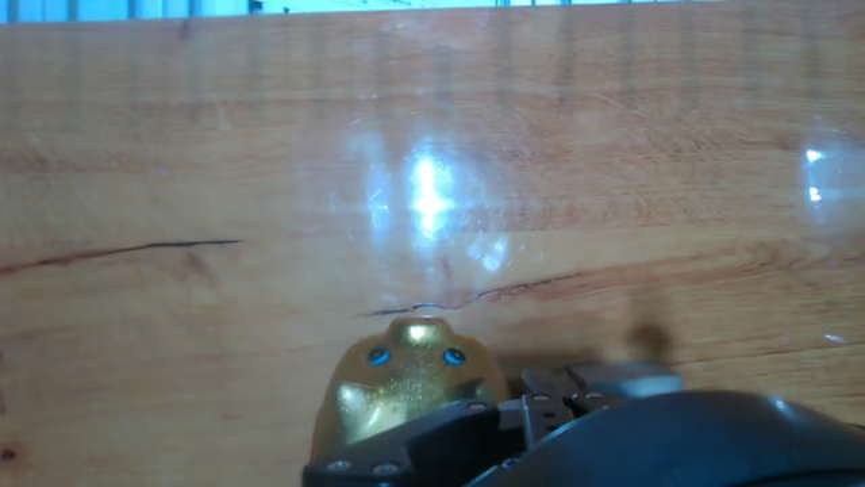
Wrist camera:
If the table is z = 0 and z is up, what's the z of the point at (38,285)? 0.0 cm.
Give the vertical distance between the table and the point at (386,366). 8.9 cm.
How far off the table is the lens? 44.7 cm.
